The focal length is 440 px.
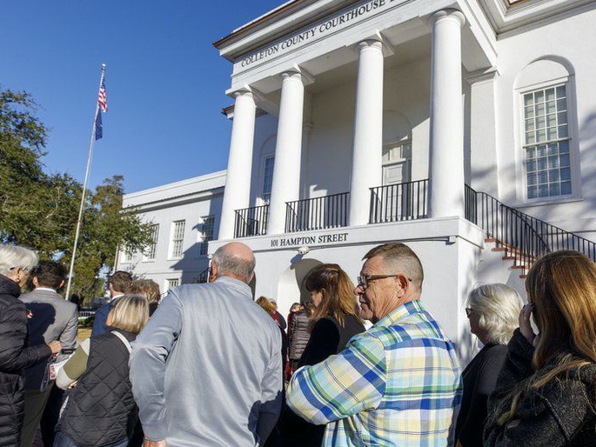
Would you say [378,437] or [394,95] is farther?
[394,95]

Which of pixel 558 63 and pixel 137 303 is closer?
pixel 137 303

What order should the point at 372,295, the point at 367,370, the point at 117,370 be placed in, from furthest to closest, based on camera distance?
the point at 117,370
the point at 372,295
the point at 367,370

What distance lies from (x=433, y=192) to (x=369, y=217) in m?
1.83

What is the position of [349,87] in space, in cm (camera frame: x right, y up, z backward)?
(190, 499, -1595)

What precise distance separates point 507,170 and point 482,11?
14.5ft

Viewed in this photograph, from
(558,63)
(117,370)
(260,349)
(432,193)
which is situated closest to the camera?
(260,349)

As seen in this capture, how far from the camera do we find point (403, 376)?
5.67 ft

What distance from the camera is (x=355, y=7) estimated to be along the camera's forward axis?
1210 cm

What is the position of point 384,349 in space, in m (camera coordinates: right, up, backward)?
(0.34, -0.50, -1.71)

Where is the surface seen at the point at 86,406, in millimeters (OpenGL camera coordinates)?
(-1318, -1151, -2888)

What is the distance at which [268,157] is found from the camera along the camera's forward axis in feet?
60.9

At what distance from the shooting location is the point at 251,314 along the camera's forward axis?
99.3 inches

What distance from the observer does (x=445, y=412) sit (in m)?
1.85

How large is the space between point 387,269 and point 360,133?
30.8 feet

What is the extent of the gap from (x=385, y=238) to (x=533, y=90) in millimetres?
6176

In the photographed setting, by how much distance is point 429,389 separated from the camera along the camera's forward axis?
1.78 m

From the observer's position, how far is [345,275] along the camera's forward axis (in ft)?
12.0

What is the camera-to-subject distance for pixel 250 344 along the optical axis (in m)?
2.43

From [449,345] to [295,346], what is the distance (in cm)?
355

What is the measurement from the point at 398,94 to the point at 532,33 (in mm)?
4283

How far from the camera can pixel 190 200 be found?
2271cm
